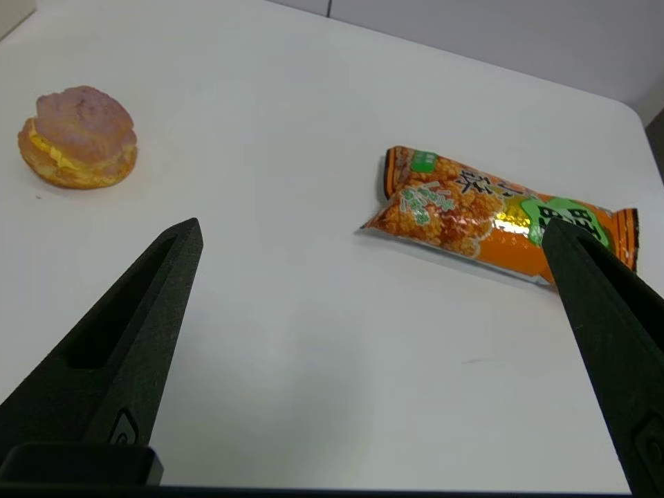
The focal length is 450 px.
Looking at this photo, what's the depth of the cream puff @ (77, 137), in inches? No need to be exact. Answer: 12
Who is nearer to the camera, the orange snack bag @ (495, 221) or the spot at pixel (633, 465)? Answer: spot at pixel (633, 465)
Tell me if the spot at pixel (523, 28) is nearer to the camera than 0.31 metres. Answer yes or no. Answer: no
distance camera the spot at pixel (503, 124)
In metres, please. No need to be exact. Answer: 0.48
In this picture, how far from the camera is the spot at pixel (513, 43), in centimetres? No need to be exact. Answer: 53
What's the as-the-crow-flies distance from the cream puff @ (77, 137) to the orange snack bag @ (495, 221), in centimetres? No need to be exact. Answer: 30
